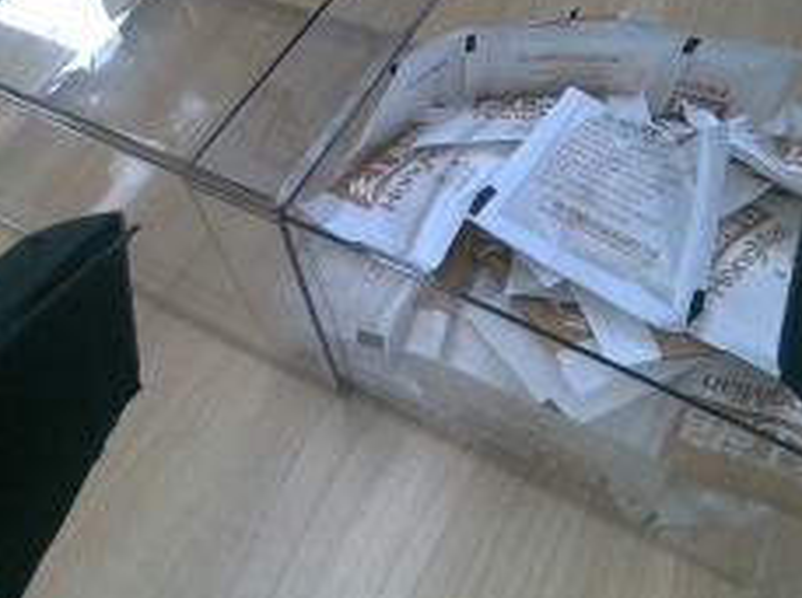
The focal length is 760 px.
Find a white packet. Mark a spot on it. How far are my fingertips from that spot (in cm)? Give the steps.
Where the fingertips would meet: pixel (440, 253), depth ≈ 11.4 cm
White packet: pixel (604, 201), depth ≈ 19.5 cm
Forward = object depth - fingertip depth = 19.5 - 11.4 = 8.1 cm
Right of the fingertips ≈ 4.9 cm
Down from the fingertips ≈ -0.8 cm
Straight-line distance = √(forward² + right² + down²) = √(8.1² + 4.9² + (-0.8)²) = 9.5 cm
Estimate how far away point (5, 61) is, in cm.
31.5
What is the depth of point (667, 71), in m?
0.24
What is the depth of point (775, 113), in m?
0.24
